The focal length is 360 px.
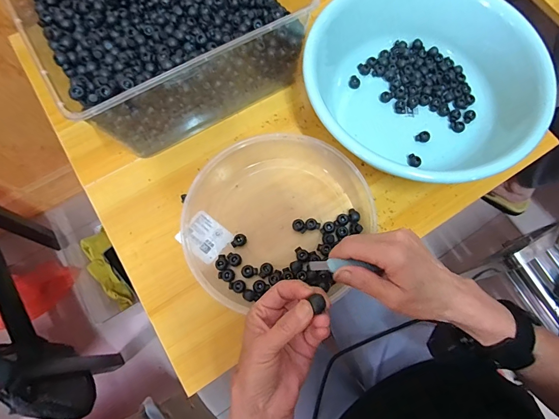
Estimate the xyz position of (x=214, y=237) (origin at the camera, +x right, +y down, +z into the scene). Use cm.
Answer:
(-8.1, 3.5, 47.0)

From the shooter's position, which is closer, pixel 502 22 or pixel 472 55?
pixel 502 22

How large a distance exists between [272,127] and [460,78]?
0.954 feet

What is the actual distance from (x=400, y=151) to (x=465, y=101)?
126 mm

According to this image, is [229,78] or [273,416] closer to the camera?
[273,416]

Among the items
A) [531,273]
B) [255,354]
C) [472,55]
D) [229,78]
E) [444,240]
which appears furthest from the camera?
[444,240]

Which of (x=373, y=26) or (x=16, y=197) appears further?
(x=16, y=197)

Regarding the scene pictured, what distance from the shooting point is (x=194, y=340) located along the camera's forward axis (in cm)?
43.8

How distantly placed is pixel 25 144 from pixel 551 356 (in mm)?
991

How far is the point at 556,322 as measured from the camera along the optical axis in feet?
1.966

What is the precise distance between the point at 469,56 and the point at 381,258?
38.8 cm

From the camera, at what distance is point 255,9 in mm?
489

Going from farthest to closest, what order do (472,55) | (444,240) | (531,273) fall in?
(444,240) → (531,273) → (472,55)

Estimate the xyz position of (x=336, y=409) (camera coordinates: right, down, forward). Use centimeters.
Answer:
(7.7, 26.5, 47.3)

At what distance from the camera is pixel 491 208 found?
3.200 ft

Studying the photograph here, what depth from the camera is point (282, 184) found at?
0.488 metres

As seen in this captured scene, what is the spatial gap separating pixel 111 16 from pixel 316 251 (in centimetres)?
39.1

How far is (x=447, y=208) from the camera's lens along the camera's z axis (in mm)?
471

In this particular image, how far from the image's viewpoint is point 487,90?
503 mm

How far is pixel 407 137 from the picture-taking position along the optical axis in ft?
1.640

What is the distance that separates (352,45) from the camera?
51.1cm

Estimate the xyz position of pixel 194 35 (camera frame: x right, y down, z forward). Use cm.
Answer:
(-10.4, -21.6, 46.1)

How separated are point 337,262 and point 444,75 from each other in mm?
380
